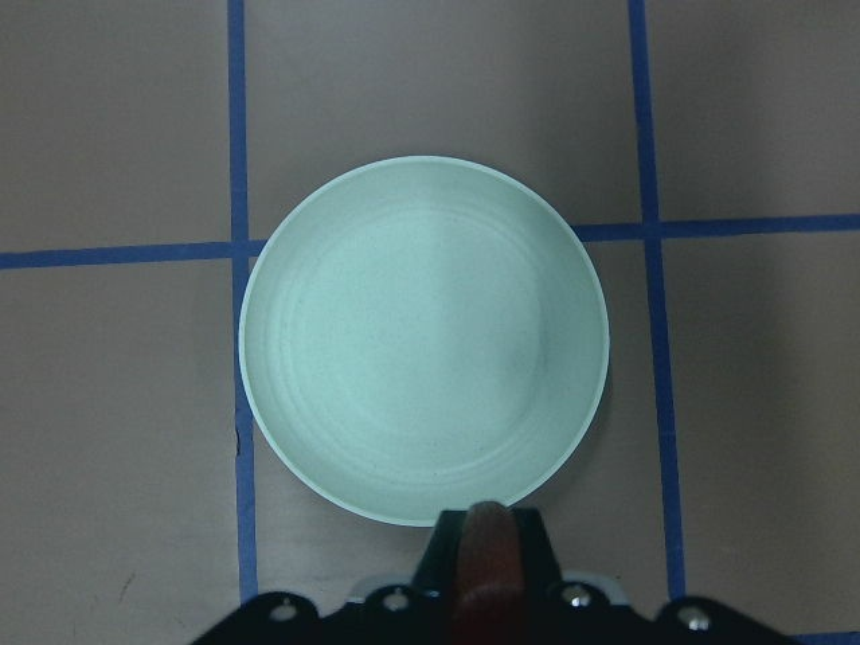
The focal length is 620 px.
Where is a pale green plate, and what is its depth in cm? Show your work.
Location: (423, 337)
Endpoints: (244, 386), (601, 291)
Apparent size = sqrt((601 - 244)^2 + (386 - 291)^2) = 369 px
Actual size ≈ 19.9 cm
Distance = focal length * actual size / apparent size = 620 * 19.9 / 369 = 33.4 cm
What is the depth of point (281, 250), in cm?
34.3
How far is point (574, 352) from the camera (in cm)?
34.8
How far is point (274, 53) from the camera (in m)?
0.371
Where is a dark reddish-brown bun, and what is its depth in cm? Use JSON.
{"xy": [485, 566], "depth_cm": 13.0}
